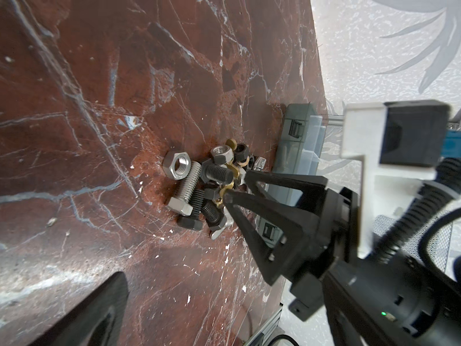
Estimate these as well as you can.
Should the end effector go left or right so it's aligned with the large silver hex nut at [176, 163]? I'm going with left.
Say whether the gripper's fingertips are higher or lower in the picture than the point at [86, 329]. In the picture, the gripper's fingertips appear higher than the point at [86, 329].
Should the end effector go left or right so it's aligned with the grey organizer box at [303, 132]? I'm going with right.
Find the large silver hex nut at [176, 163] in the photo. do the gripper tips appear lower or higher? The gripper tips are lower in the photo.
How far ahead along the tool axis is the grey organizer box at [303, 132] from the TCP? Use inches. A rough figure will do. Around 11 in forward.
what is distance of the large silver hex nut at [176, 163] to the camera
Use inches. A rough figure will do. About 7 in.
